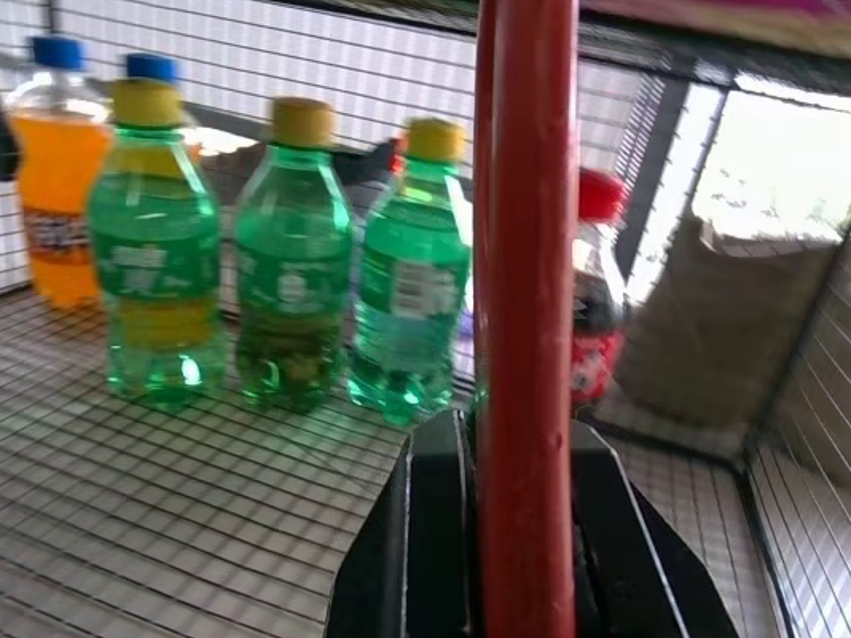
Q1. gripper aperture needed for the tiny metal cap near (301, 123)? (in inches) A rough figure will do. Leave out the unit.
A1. 1

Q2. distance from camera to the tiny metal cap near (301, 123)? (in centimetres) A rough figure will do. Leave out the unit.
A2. 29

